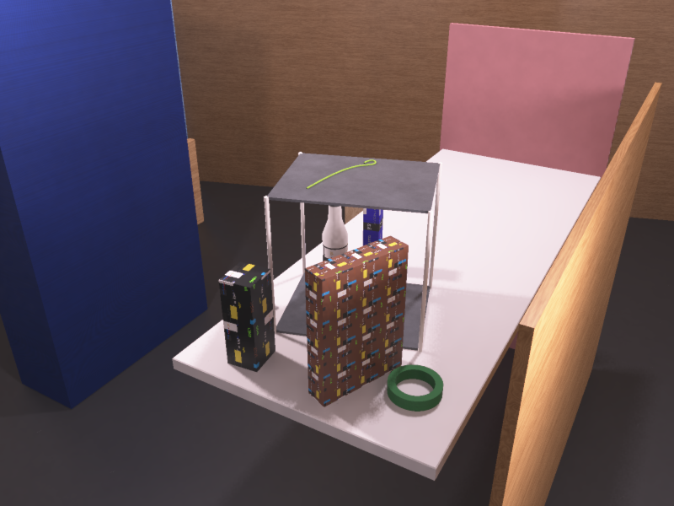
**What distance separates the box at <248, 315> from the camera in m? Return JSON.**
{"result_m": 1.20}

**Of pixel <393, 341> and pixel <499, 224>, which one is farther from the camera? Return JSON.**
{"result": "pixel <499, 224>"}

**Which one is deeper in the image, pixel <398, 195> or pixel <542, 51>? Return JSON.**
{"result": "pixel <542, 51>"}

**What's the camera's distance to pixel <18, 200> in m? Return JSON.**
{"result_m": 1.93}

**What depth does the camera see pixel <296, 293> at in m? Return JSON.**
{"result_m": 1.51}

